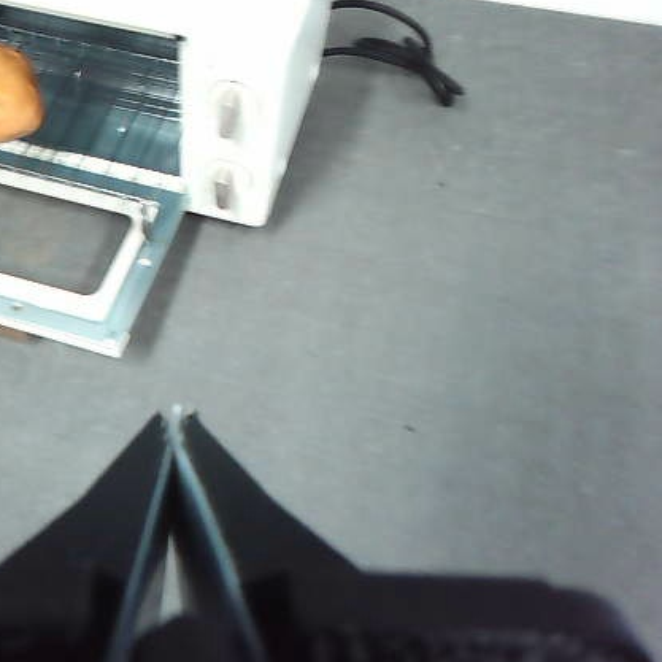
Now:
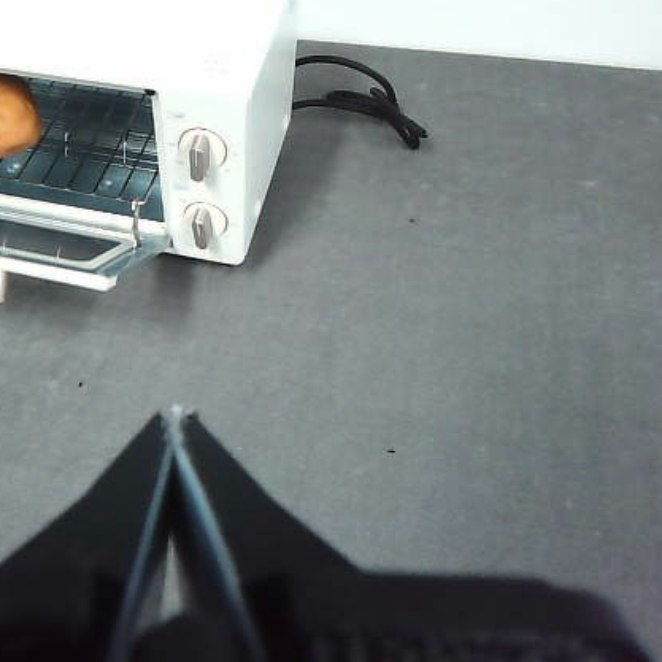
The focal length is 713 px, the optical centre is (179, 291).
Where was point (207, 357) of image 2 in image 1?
[221, 323]
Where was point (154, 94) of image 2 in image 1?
[184, 41]
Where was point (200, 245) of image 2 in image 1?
[222, 205]
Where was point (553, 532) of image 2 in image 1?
[573, 520]
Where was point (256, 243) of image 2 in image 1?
[278, 204]
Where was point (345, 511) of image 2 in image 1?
[361, 491]
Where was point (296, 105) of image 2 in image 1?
[324, 55]
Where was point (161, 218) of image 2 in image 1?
[181, 173]
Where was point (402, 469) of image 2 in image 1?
[421, 448]
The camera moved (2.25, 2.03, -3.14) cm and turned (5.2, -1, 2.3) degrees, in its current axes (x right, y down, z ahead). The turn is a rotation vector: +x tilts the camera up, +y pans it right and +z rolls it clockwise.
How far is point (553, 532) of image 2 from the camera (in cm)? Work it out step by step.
Match in image 1: (573, 520)
Lens distortion: small
Corrected for the turn = (573, 520) rotated by (-5.2, 1, -2.3) degrees = (614, 579)
Parallax in x = 614 - 553 = 61 px
Pixels from centre = 614 - 179 = 435 px
Depth = (focal length * move right - pixels from centre * move ahead) / parallax = (713 * 2.25 - 435 * (-3.14)) / 61 = (1604.25 - (-1365.9)) / 61 = 2970.15 / 61 = 48.7 cm
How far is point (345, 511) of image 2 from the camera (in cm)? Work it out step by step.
Match in image 1: (361, 491)
Lens distortion: small
Corrected for the turn = (361, 491) rotated by (-5.2, 1, -2.3) degrees = (390, 556)
Parallax in x = 390 - 345 = 45 px
Pixels from centre = 390 - 179 = 211 px
Depth = (focal length * move right - pixels from centre * move ahead) / parallax = (713 * 2.25 - 211 * (-3.14)) / 45 = (1604.25 - (-662.54)) / 45 = 2266.79 / 45 = 50.4 cm
